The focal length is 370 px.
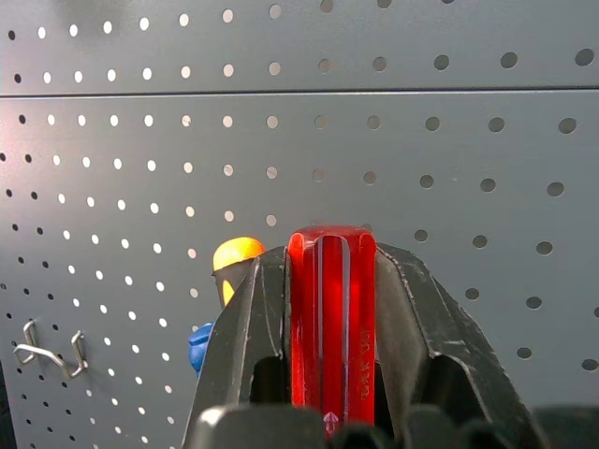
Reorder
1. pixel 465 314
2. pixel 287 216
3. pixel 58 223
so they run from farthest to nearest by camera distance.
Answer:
pixel 58 223, pixel 287 216, pixel 465 314

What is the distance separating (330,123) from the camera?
0.167 metres

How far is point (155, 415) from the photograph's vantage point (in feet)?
0.803

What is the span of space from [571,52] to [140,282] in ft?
0.774

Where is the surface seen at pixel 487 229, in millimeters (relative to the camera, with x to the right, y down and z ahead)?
(80, 1, 155)

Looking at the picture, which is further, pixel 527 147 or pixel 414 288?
pixel 527 147

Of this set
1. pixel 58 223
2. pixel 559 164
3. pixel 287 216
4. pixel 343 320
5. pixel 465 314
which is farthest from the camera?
pixel 58 223

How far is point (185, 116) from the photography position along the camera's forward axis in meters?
0.190

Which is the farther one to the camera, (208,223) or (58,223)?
(58,223)

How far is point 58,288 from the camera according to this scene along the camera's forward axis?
9.79 inches

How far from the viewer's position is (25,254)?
0.828 ft

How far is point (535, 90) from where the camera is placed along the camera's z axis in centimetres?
13.8

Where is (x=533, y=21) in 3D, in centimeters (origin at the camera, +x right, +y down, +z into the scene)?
(8.6, -7.5, 13.3)

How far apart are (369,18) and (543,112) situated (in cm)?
7.8

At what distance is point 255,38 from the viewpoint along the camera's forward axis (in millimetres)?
169

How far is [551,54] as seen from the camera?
0.134 m

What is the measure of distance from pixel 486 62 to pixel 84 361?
0.297 meters

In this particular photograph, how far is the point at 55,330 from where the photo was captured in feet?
0.852

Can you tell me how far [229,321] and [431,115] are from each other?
12.4cm

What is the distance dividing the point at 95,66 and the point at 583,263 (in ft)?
0.836

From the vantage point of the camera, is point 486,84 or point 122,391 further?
point 122,391

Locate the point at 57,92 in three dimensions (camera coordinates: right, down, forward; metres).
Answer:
(-0.142, -0.079, 0.214)

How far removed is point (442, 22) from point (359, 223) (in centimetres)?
8.9
